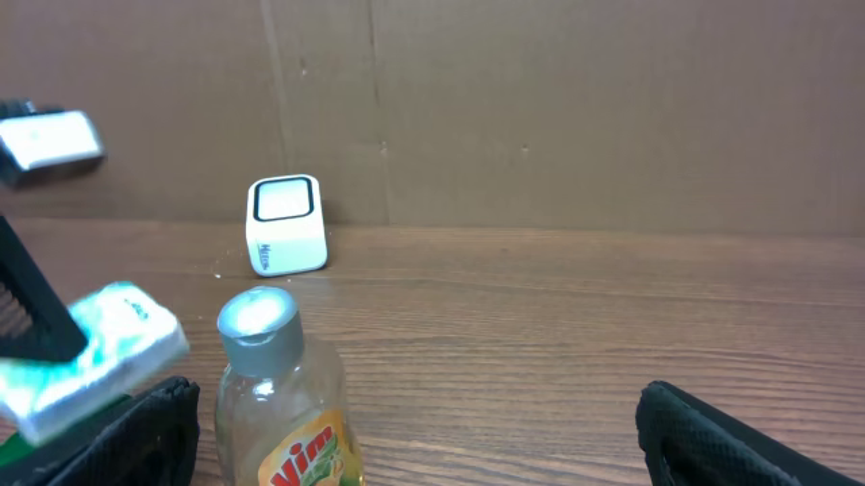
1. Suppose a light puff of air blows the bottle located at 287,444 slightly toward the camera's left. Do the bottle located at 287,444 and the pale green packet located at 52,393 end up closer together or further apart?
closer together
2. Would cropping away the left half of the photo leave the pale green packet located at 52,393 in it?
no
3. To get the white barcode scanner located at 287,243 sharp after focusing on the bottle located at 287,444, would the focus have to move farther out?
yes
